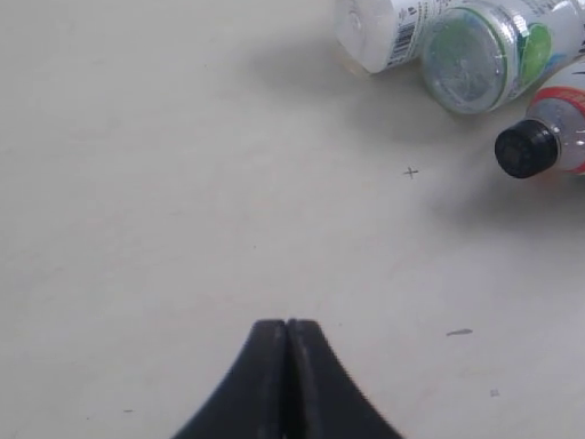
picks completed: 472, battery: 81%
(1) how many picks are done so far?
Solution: 472 picks are completed.
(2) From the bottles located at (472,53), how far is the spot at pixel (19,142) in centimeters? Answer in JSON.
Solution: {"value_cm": 27.9}
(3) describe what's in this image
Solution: A pale, scuffed surface with a few bottles or containers lying together in the upper right corner and a dark pointed shape at the bottom edge.
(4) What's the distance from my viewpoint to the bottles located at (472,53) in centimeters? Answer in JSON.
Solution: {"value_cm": 34.5}
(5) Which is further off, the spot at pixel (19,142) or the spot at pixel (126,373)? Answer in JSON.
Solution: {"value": "spot at pixel (19,142)"}
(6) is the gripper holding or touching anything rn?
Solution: No, nothing appears to be held or touched by the gripper.
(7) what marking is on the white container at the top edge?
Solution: It has a barcode printed on it.
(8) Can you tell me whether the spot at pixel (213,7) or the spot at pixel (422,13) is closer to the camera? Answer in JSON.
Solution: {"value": "spot at pixel (422,13)"}
